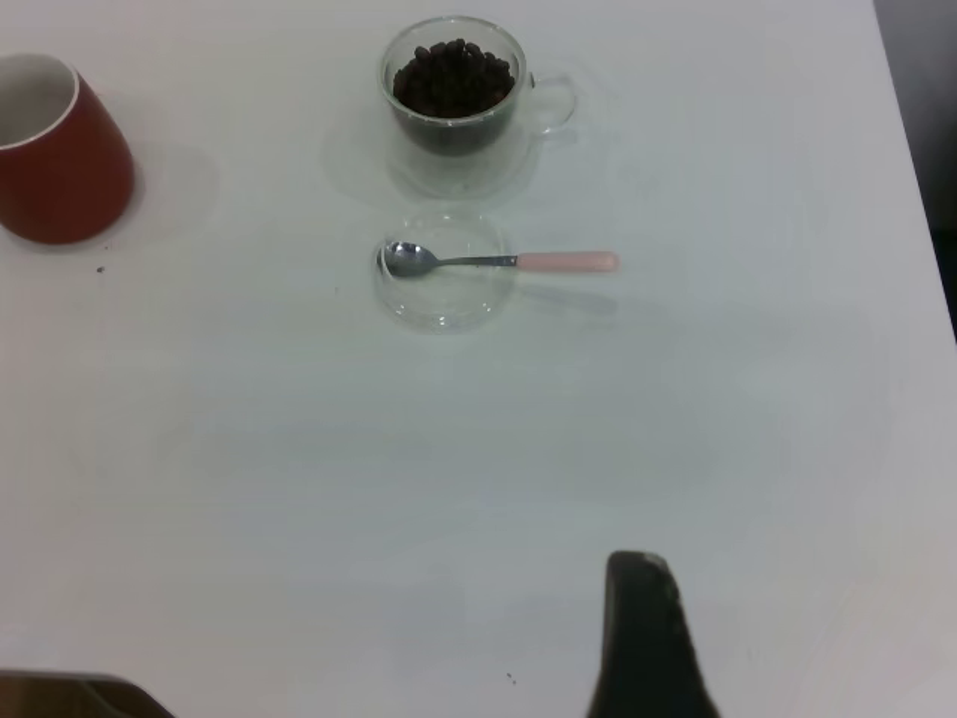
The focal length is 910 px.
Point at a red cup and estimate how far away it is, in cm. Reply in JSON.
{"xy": [53, 157], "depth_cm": 50.5}
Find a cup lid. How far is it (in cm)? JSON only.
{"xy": [441, 307], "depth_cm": 54.2}
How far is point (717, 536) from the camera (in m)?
0.471
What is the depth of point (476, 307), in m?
0.541
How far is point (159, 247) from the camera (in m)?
0.568
